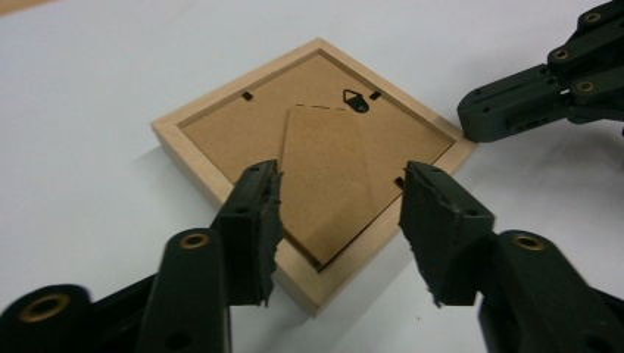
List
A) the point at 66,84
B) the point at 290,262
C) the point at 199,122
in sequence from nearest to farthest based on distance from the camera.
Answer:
the point at 290,262
the point at 199,122
the point at 66,84

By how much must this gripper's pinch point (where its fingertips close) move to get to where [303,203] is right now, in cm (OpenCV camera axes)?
(-1.3, 0.4, 2.5)

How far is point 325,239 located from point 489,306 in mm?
71

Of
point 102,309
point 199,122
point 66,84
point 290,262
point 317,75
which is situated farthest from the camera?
point 66,84

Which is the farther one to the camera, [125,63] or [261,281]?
[125,63]

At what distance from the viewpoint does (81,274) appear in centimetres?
14.8

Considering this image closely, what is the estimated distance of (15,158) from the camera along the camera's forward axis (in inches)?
7.12

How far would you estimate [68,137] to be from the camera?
0.192m

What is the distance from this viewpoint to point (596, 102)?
0.430ft

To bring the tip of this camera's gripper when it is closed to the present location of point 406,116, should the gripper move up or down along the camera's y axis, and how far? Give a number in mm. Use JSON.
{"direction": "up", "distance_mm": 41}

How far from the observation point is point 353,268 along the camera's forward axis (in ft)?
0.417

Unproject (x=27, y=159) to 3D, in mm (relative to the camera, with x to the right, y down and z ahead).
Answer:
(-163, -10, 181)

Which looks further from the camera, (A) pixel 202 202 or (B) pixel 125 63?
(B) pixel 125 63

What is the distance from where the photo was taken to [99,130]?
0.196 m

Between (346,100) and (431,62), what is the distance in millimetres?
116

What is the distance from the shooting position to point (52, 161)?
0.596 feet

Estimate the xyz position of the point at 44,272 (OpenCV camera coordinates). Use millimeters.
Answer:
(-124, 45, 147)

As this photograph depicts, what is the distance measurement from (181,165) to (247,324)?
0.082 meters

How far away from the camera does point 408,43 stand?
268 millimetres

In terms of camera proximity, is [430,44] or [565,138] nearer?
[565,138]

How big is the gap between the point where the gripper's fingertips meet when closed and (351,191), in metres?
0.033

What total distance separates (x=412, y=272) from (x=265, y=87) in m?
0.129

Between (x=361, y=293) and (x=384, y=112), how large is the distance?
9.8cm

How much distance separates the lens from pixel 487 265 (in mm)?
72

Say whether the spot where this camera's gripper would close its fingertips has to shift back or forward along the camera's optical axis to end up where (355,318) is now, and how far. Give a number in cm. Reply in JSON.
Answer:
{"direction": "forward", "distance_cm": 3.1}

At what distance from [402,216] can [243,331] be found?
0.291 feet

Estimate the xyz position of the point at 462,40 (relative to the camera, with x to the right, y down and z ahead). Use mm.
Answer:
(131, -119, 276)
